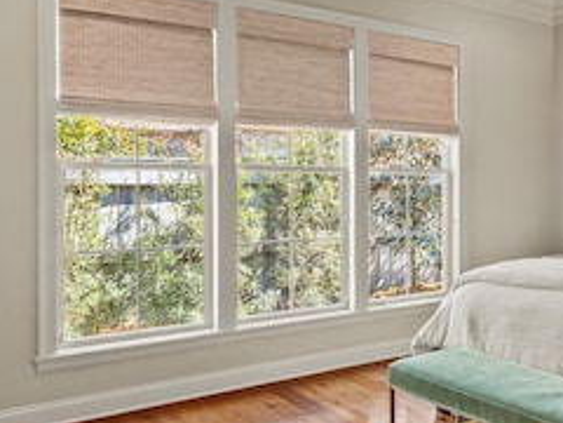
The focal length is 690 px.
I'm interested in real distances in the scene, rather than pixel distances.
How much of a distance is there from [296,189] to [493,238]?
5.56 feet

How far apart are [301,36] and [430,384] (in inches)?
98.5

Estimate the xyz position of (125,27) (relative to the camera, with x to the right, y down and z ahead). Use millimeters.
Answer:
(-771, -988, 4055)

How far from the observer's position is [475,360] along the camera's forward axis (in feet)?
9.52

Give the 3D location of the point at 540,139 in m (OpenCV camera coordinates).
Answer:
(2.15, -0.60, 5.44)

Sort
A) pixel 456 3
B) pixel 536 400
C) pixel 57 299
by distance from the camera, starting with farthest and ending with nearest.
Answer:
1. pixel 456 3
2. pixel 57 299
3. pixel 536 400

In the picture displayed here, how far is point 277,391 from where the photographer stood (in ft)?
14.1

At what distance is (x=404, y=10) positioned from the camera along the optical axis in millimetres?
4831

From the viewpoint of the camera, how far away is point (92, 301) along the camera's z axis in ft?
13.5

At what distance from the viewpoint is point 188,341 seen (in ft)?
13.9

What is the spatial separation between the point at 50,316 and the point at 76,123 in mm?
996

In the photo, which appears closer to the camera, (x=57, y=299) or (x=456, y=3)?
(x=57, y=299)

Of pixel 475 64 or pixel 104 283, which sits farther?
pixel 475 64

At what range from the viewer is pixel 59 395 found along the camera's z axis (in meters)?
3.98

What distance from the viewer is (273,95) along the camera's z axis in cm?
441

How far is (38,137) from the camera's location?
3.88 m

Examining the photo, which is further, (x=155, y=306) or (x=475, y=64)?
(x=475, y=64)

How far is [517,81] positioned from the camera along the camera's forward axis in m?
5.32

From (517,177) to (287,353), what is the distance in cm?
232

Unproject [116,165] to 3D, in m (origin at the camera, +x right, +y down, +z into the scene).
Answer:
(-0.83, -0.25, 4.12)

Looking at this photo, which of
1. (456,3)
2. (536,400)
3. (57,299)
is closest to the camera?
(536,400)

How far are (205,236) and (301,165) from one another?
0.76 meters

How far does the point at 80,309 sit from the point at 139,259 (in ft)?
1.25
